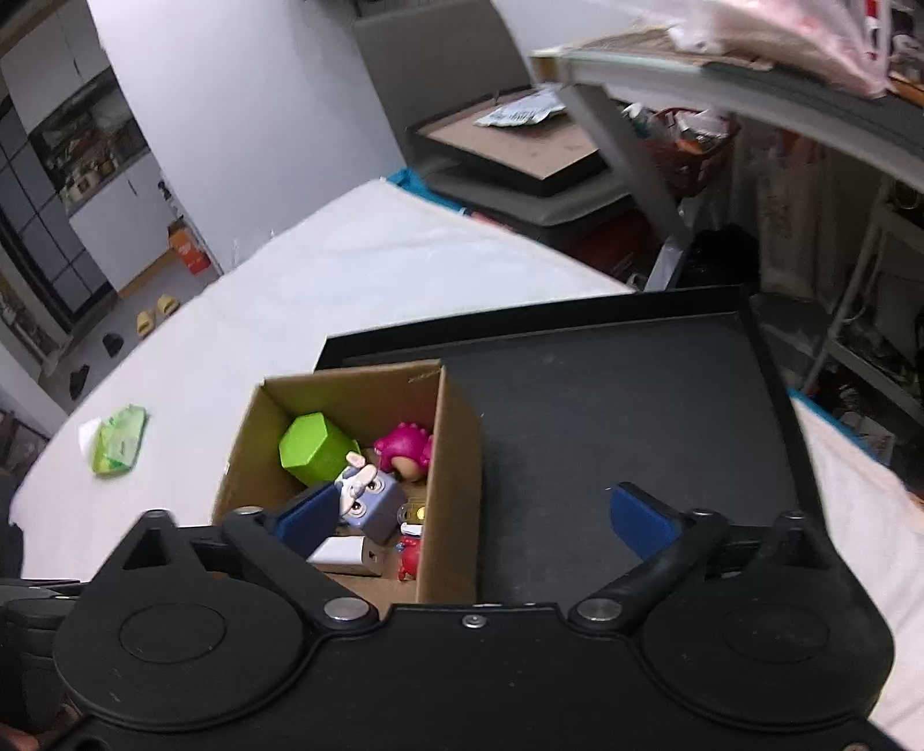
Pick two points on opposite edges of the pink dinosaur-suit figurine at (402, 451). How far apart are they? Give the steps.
Real size ≈ 3.6 cm
Edge pixels: (395, 470), (414, 423)
Size in pixels = √((414 - 395)² + (470 - 423)²) = 51 px
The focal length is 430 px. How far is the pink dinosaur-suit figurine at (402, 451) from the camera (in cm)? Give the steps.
Distance = focal length × real size / size in pixels = 430 × 3.6 / 51 = 30.4 cm
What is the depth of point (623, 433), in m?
0.30
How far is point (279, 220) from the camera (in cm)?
144.1
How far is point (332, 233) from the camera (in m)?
0.64
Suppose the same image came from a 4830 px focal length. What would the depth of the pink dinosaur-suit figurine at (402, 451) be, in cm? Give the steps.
Distance = focal length × real size / size in pixels = 4830 × 3.6 / 51 = 340.9 cm
